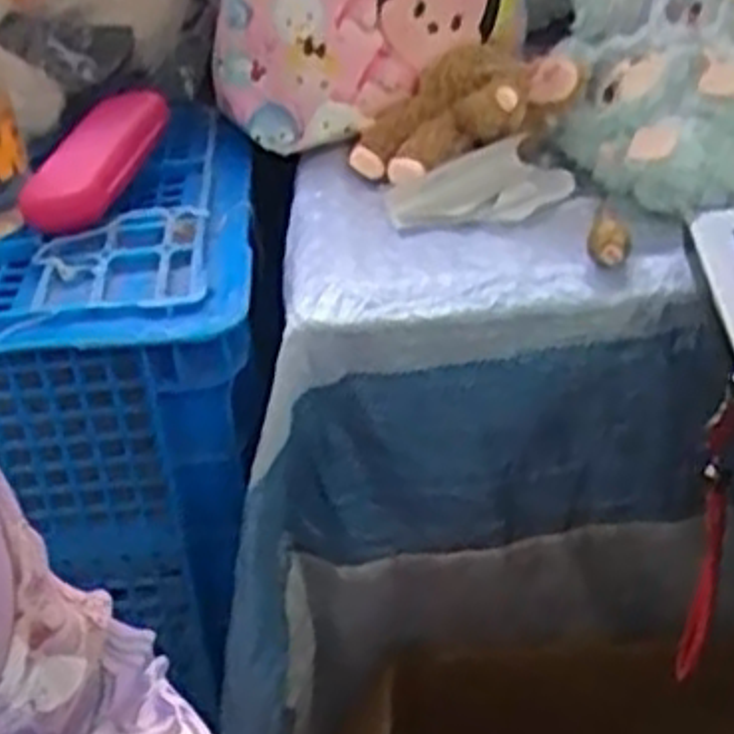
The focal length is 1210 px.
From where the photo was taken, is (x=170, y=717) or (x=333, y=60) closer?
(x=170, y=717)

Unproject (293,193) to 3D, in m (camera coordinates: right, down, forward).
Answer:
(-0.043, -0.100, 0.704)

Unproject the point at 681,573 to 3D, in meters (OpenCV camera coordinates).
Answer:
(0.178, 0.118, 0.693)

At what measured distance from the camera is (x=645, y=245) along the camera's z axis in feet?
2.06

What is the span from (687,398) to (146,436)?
284 millimetres

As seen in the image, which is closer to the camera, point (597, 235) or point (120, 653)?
point (120, 653)

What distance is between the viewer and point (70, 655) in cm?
33.4

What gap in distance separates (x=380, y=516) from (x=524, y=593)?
0.10 m

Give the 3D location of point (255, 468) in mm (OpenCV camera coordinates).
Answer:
(-58, 53, 625)

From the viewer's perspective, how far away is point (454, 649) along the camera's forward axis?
689 mm

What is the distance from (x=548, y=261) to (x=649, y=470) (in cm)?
12.9

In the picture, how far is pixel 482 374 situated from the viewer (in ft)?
2.00

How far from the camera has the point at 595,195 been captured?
665 mm

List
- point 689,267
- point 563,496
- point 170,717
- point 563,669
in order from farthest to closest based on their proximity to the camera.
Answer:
point 563,669, point 563,496, point 689,267, point 170,717

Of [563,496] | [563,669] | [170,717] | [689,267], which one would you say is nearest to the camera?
[170,717]

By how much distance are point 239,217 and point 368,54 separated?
0.393ft

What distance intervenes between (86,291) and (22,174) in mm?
105

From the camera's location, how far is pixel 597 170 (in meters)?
0.68

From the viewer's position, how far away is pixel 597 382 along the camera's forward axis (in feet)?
2.02

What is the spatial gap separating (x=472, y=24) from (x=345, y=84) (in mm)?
83

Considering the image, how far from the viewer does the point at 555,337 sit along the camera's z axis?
0.60 meters

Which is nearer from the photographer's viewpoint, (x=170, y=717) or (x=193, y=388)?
(x=170, y=717)

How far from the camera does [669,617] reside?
714mm
